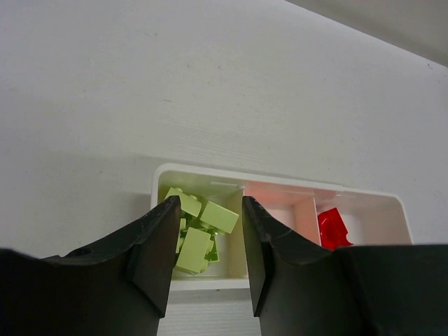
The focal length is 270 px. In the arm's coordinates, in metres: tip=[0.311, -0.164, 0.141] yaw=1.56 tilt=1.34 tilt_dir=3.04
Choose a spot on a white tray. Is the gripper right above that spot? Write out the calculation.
White tray: pixel (280, 180)
Going straight down, the gripper lands at: (168, 244)
Error right in the picture: about 0.093 m
Error up in the picture: about 0.056 m
Picture right, in the arm's axes = (cos(yaw), sin(yaw)) = (cos(1.56), sin(1.56)) = (0.011, 1.000)
Picture up, in the arm's axes = (-sin(yaw), cos(yaw)) = (-1.000, 0.011)
Move = error right * picture right + error up * picture up = 0.093 * (0.011, 1.000) + 0.056 * (-1.000, 0.011) = (-0.055, 0.094) m
Goal = tip + move = (0.311, -0.164) + (-0.055, 0.094) = (0.256, -0.070) m
Length of the move = sqrt((-0.055)^2 + 0.094^2) = 0.109 m
Lined up (within 0.02 m)? 0.109 >= 0.02, so no
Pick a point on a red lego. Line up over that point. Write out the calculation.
Red lego: pixel (332, 228)
Going straight down, the gripper lands at: (168, 244)
Error right in the picture: about 0.191 m
Error up in the picture: about 0.027 m
Picture right, in the arm's axes = (cos(yaw), sin(yaw)) = (cos(1.56), sin(1.56)) = (0.011, 1.000)
Picture up, in the arm's axes = (-sin(yaw), cos(yaw)) = (-1.000, 0.011)
Move = error right * picture right + error up * picture up = 0.191 * (0.011, 1.000) + 0.027 * (-1.000, 0.011) = (-0.025, 0.191) m
Goal = tip + move = (0.311, -0.164) + (-0.025, 0.191) = (0.286, 0.027) m
Length of the move = sqrt((-0.025)^2 + 0.191^2) = 0.193 m
Lined up already (within 0.02 m)? 0.193 >= 0.02, so no
